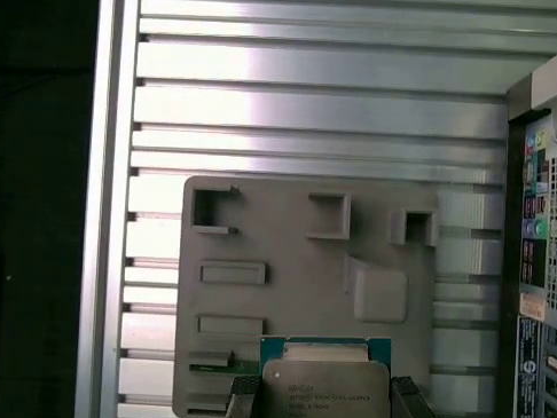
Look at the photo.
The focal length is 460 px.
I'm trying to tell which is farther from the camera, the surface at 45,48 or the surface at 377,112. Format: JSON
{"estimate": "surface at 45,48"}
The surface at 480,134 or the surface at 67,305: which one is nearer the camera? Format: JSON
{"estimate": "surface at 480,134"}
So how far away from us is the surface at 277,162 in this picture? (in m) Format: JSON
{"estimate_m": 0.400}
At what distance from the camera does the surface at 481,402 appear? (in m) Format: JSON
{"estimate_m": 0.382}
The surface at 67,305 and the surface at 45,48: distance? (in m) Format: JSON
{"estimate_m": 0.704}
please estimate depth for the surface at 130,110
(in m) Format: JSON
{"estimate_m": 0.408}
